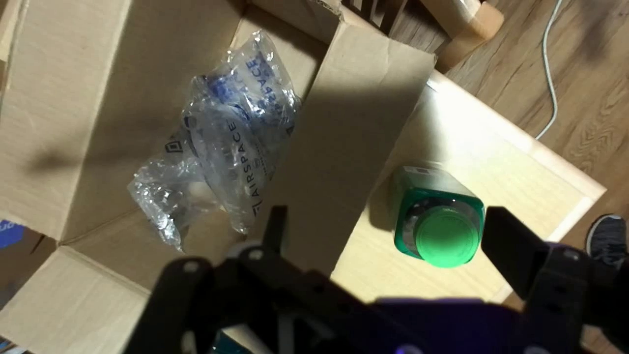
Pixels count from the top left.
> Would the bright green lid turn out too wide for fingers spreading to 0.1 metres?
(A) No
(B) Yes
A
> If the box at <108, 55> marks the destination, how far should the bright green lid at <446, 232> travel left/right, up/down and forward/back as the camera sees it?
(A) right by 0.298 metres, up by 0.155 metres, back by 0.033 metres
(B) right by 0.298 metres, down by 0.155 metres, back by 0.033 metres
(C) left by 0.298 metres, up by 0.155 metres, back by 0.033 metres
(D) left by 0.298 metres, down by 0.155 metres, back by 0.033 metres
C
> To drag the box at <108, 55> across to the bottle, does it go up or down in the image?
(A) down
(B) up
A
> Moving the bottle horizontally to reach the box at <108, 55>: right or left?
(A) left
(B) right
A
